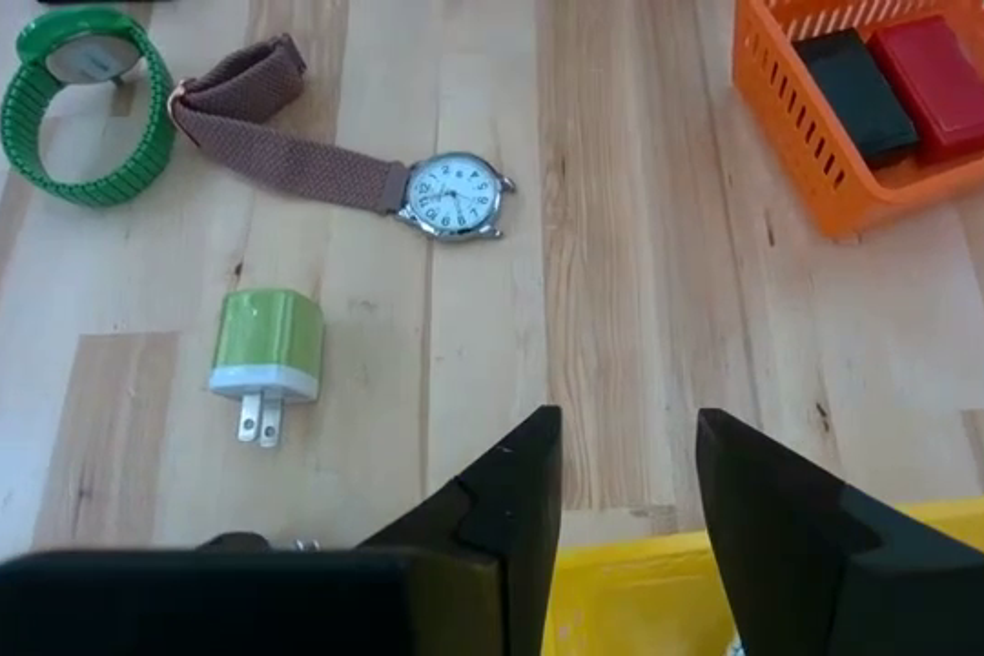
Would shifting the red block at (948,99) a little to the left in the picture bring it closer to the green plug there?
yes
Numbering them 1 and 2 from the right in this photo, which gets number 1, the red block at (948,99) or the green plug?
the red block
